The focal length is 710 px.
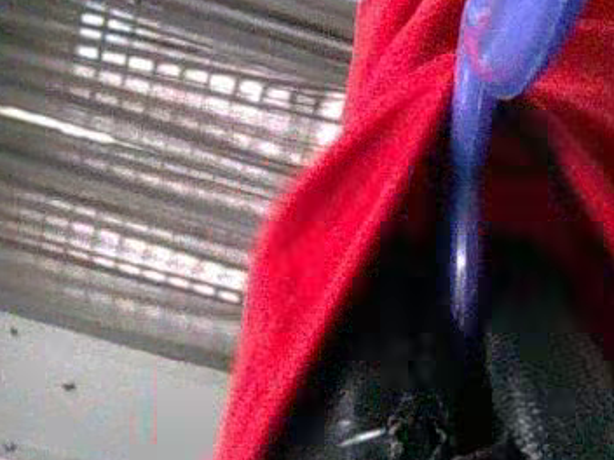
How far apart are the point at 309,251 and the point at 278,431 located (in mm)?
21

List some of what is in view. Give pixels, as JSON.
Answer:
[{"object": "purple hanger", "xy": [510, 20]}]

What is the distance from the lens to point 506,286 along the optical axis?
74 millimetres

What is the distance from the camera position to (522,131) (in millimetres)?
80

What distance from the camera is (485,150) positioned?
75 mm

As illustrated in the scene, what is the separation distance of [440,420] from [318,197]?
1.21 inches

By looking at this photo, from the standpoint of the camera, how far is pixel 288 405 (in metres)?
0.067

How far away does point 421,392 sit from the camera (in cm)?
6.3

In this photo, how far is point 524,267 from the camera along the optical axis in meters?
0.077

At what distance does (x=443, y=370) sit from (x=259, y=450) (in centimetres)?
1.8

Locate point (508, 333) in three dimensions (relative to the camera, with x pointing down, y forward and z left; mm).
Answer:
(10, 68, -20)

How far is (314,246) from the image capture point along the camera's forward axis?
0.080 meters

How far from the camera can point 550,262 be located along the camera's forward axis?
7.8 centimetres

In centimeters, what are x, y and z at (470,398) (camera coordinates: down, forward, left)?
(1.6, 6.7, -1.6)
